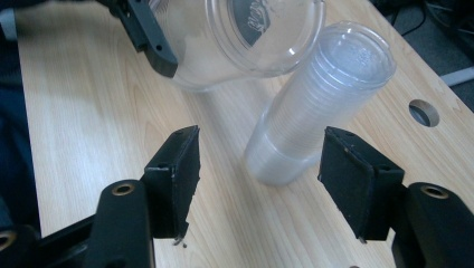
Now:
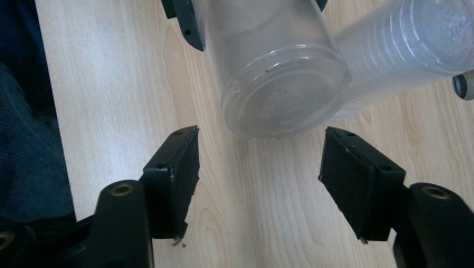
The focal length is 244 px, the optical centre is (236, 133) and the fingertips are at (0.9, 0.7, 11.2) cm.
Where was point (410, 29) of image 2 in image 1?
[325, 62]
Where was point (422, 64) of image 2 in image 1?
[347, 85]
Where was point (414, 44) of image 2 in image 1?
[332, 72]
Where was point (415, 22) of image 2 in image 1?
[327, 58]
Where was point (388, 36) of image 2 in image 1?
[314, 73]
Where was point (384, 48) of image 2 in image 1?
[317, 85]
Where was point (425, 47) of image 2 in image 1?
[342, 72]
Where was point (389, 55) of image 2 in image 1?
[324, 88]
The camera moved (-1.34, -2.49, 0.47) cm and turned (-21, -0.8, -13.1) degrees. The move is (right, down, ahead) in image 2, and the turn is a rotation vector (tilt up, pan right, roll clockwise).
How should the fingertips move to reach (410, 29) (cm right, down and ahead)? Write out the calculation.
In image 1: (325, 62)
Lens distortion: small
With the camera's turn undone = (325, 62) rotated by (21, 0.8, 13.1) degrees = (374, -23)
Parallax in y = -23 - 29 = -52 px
Pixels from centre = -23 - 133 = -156 px
Depth = (focal length * move down - pixels from centre * move ahead) / parallax = (244 * (-2.49) - (-156) * 0.47) / (-52) = (-607.56 - (-73.32)) / (-52) = -534.24 / (-52) = 10.3 cm
Right of the camera = (x - centre x) * depth / focal length = (410 - 236) * 10.3 / 244 = 7.3 cm
Down from the camera = (y - centre y) * depth / focal length = (29 - 133) * 10.3 / 244 = -4.4 cm
Offset = (right, down, depth) - fingertips = (7.3, -4.4, 10.3) - (0.9, 0.7, 11.2) = (6.4, -5.1, -0.9) cm
Is that point where the fingertips would close? no
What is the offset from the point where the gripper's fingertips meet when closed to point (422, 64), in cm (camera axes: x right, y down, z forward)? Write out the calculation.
In image 1: (347, 85)
Lens distortion: small
With the camera's turn undone = (347, 85) rotated by (21, 0.8, 13.1) degrees = (387, 13)
Parallax in y = 13 - 64 = -51 px
Pixels from centre = 13 - 133 = -120 px
Depth = (focal length * move down - pixels from centre * move ahead) / parallax = (244 * (-2.49) - (-120) * 0.47) / (-51) = (-607.56 - (-56.4)) / (-51) = -551.16 / (-51) = 10.8 cm
Right of the camera = (x - centre x) * depth / focal length = (422 - 236) * 10.8 / 244 = 8.2 cm
Down from the camera = (y - centre y) * depth / focal length = (64 - 133) * 10.8 / 244 = -3.1 cm
Offset = (right, down, depth) - fingertips = (8.2, -3.1, 10.8) - (0.9, 0.7, 11.2) = (7.3, -3.8, -0.4) cm
Is that point where the fingertips would close? no
